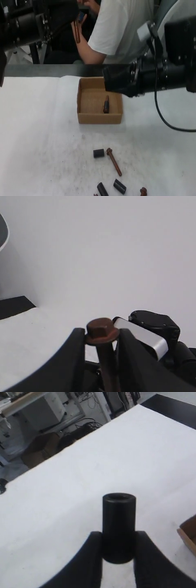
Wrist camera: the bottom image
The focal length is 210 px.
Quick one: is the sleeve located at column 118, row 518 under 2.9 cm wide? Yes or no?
yes
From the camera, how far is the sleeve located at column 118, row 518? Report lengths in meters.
The depth is 0.10 m.
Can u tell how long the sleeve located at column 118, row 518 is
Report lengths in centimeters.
About 4 cm, I think.
